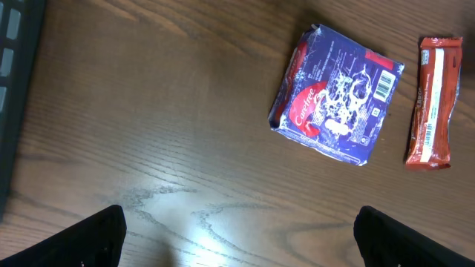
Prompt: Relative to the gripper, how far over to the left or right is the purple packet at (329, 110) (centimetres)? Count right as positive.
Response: 9.7

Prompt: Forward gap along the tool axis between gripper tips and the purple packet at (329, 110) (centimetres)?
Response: 17.5

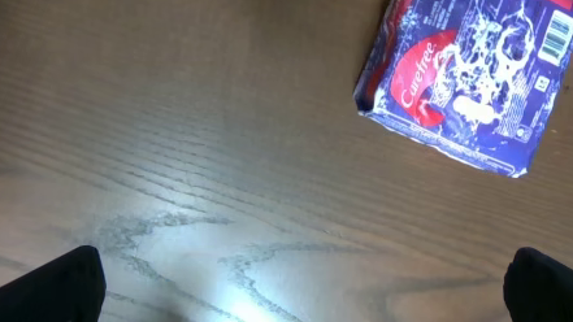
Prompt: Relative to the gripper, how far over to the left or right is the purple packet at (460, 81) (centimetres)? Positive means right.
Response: 9.7

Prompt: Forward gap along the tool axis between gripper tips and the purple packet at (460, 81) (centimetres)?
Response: 17.5

